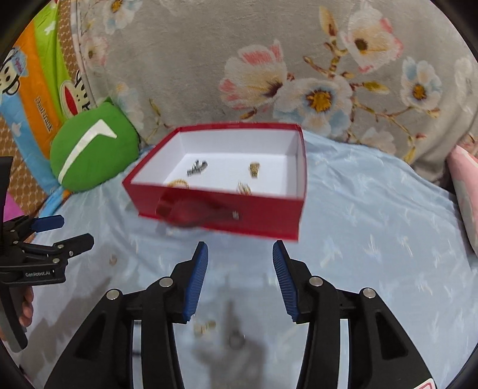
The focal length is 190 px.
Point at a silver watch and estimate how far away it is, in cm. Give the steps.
Pixel: (197, 167)
Endpoints: (189, 176), (204, 160)
Apparent span = √((204 − 189)² + (176 − 160)²) = 22 px
Real span ≈ 5.5 cm
Distance from the camera = focal length × real span ÷ apparent span = 190 × 5.5 ÷ 22 = 47.5 cm
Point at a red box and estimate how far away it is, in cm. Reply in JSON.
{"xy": [227, 209], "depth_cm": 27.0}
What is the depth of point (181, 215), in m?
0.29
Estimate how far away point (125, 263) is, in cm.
26.5
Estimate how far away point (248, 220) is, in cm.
28.0
